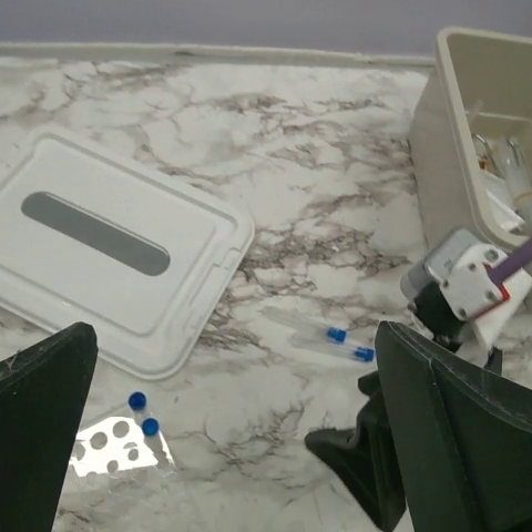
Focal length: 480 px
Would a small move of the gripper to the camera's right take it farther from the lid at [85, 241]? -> Yes
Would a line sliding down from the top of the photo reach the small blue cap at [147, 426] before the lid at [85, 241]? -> No
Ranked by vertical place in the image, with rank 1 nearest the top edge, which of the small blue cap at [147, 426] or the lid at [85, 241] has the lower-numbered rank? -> The lid
